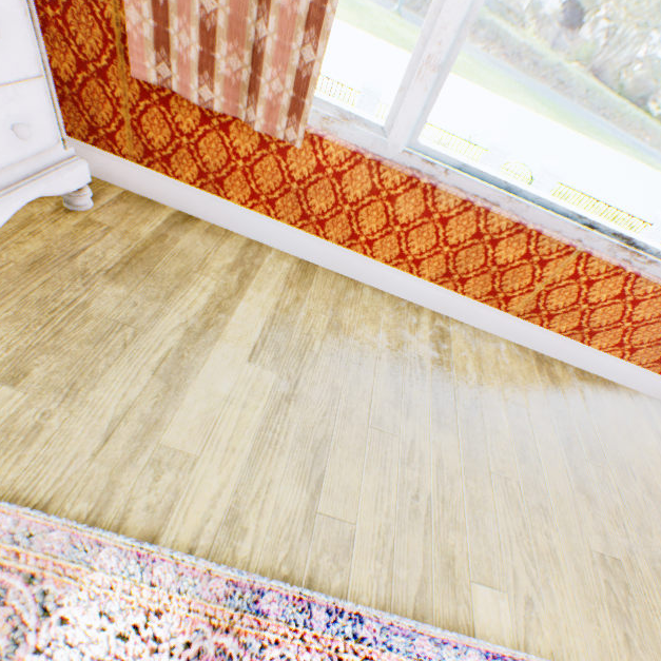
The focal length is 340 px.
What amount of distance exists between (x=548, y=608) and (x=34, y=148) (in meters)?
2.44

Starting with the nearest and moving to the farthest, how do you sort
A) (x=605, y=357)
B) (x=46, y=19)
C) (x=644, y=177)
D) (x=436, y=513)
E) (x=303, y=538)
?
(x=303, y=538) < (x=436, y=513) < (x=46, y=19) < (x=605, y=357) < (x=644, y=177)

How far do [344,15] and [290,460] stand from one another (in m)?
73.8

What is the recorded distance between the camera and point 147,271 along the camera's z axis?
1.49 metres

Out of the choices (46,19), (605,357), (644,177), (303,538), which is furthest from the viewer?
(644,177)

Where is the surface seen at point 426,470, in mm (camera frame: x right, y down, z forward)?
(370, 542, 1299)

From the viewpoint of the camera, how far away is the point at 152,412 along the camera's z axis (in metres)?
1.12

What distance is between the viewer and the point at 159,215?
5.76ft

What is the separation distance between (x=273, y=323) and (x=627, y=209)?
1267 inches

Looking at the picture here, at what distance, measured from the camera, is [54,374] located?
1.10 metres

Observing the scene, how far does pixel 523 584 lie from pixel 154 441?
1318 millimetres

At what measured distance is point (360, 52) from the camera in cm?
3030

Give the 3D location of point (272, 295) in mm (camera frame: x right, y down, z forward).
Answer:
(-282, -168, 1642)

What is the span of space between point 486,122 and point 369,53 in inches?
519

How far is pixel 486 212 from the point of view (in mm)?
1540

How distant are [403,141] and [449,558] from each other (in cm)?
161

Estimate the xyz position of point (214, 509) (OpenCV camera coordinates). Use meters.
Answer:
(-0.34, 0.53, 1.00)

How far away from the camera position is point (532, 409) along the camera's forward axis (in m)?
1.71

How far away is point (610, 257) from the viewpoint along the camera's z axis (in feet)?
5.30

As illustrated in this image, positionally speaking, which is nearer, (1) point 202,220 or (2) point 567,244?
(2) point 567,244

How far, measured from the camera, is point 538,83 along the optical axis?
54.3 metres

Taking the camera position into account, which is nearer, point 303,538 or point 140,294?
point 303,538
